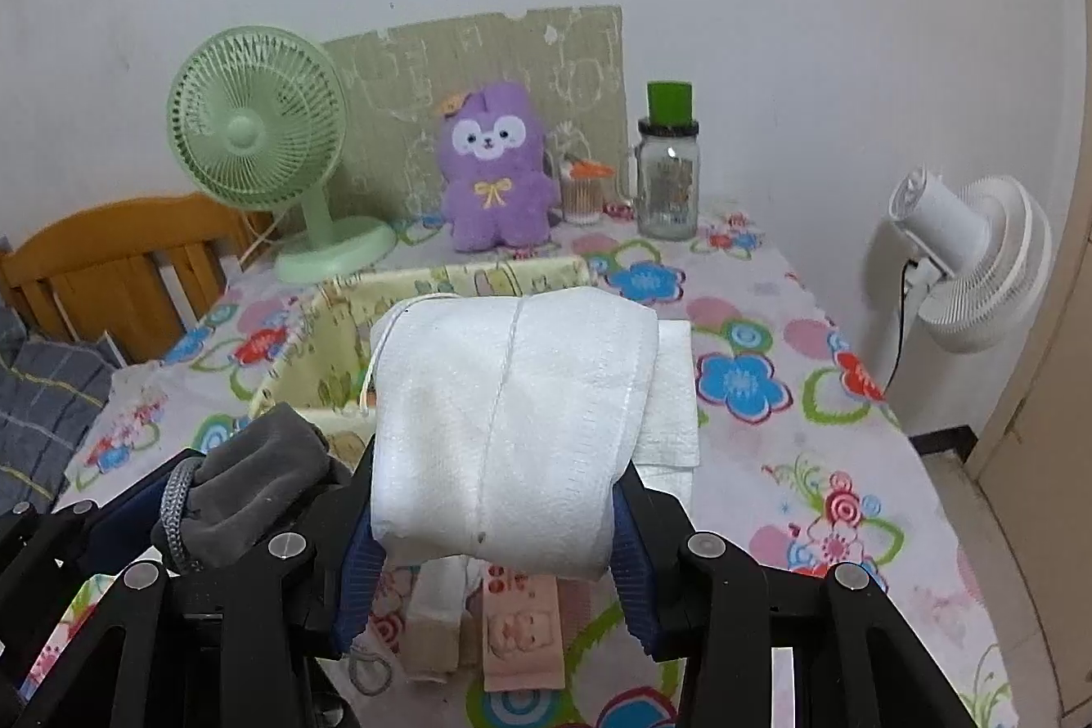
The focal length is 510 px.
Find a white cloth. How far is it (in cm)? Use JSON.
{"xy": [510, 409], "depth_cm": 10.2}
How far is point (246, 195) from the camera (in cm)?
50.8
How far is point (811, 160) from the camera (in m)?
0.629
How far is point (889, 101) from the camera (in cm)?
55.1
